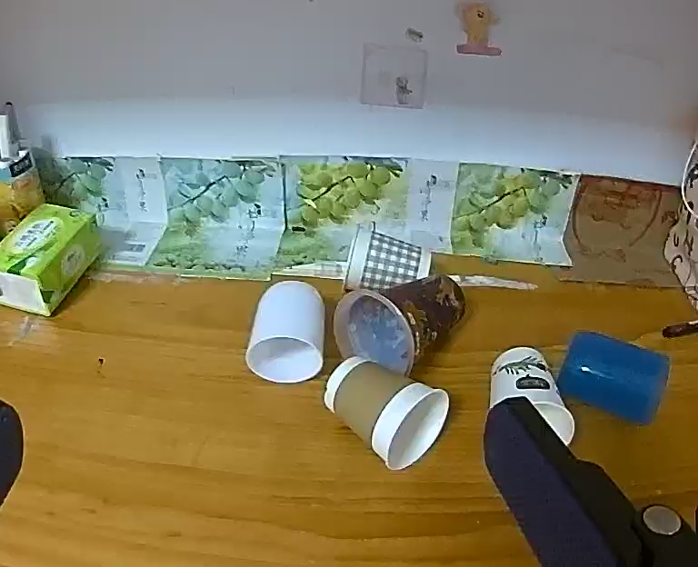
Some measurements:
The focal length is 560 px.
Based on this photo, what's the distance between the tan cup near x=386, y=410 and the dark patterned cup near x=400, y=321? About 9.1 centimeters
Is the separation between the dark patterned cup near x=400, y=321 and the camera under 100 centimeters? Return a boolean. True
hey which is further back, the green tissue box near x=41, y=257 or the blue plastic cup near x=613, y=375 The green tissue box
